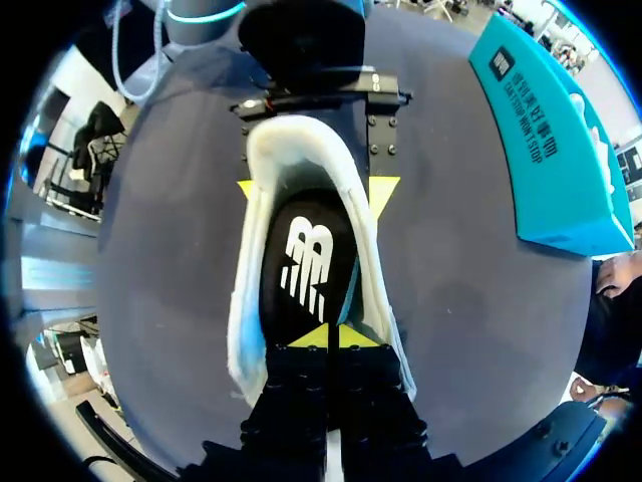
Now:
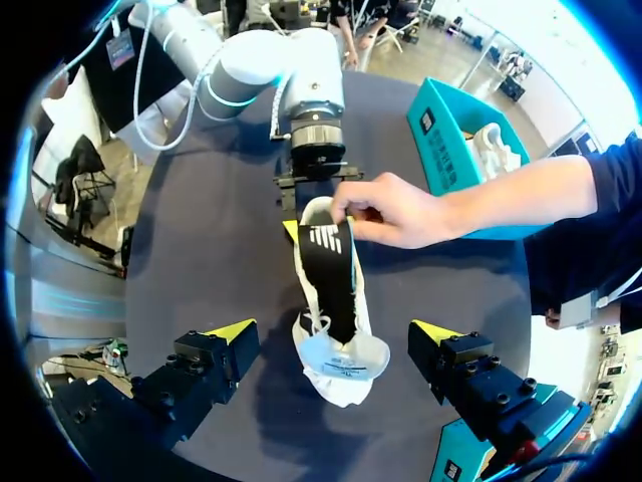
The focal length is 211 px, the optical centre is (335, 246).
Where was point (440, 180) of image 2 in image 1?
[527, 146]
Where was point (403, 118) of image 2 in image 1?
[465, 62]
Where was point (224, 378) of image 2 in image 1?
on the gripper
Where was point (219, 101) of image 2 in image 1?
[177, 20]
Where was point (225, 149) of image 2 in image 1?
[207, 86]
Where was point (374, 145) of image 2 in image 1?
[427, 80]
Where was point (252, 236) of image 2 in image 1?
[213, 204]
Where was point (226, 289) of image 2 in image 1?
[176, 283]
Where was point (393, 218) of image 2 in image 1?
moved
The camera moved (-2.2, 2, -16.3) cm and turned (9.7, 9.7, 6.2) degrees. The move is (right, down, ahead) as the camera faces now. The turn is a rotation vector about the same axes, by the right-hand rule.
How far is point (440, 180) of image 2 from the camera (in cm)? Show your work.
Same point in image 1: (527, 146)
Lens distortion: too large to triangulate
Estimated depth ≈ 36.9 cm
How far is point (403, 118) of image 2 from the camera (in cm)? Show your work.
Same point in image 1: (465, 62)
Lens distortion: too large to triangulate
Estimated depth ≈ 47.4 cm
